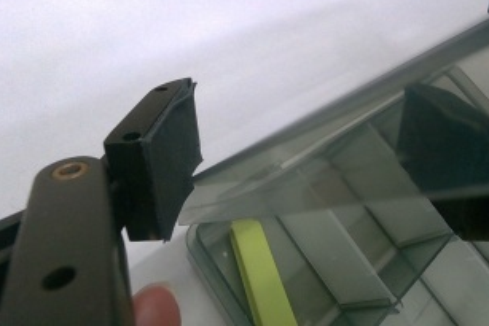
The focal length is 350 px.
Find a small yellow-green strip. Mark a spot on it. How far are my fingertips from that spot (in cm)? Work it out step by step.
Where the fingertips would meet: at (292, 120), depth ≈ 10.8 cm
Small yellow-green strip: at (262, 279), depth ≈ 13.8 cm
Ahead = object depth - fingertip depth = 13.8 - 10.8 = 3.0 cm
Right of the fingertips ≈ -1.1 cm
Down from the fingertips ≈ 6.2 cm
Straight-line distance = √(ahead² + right² + down²) = √(3.0² + (-1.1)² + 6.2²) = 7.0 cm
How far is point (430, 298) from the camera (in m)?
0.18
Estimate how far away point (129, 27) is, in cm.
19.9
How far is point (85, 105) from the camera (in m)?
0.17
